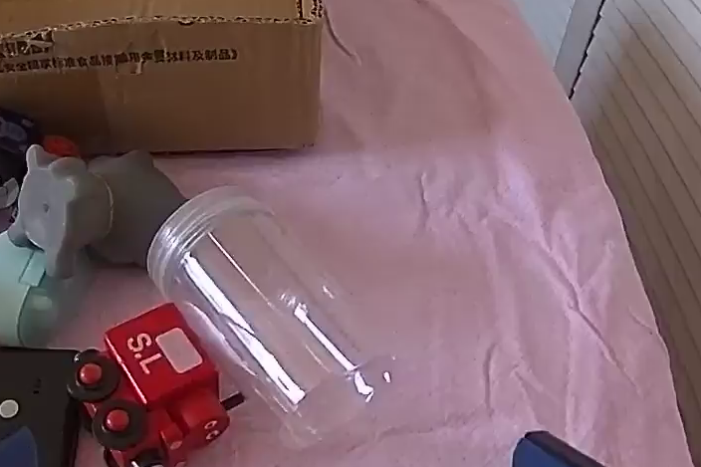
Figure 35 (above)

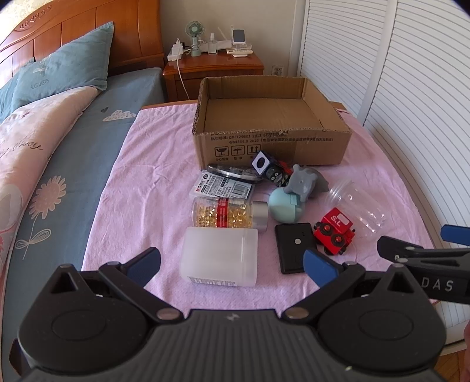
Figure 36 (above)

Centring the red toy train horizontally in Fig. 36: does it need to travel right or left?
left
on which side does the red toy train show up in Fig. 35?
left
